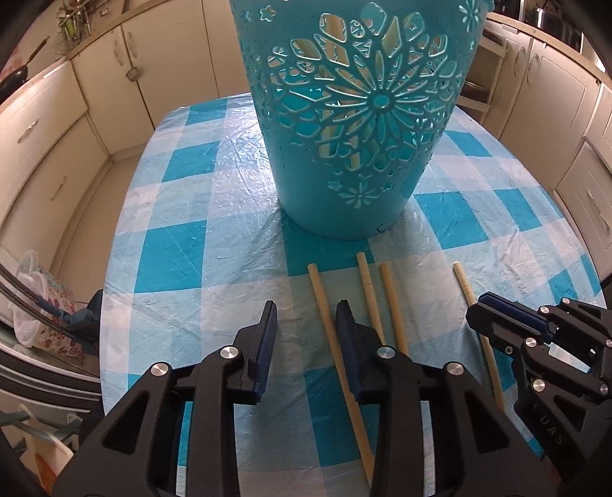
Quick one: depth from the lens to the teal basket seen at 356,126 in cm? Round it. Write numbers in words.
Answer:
Eight centimetres.
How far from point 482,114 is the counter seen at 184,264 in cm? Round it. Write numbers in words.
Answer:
One hundred ten centimetres.
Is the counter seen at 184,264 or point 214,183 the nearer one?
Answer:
The counter seen at 184,264.
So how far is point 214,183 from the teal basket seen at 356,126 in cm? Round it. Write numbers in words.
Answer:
Fourteen centimetres.
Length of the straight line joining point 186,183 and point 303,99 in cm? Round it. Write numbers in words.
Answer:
Fifteen centimetres.
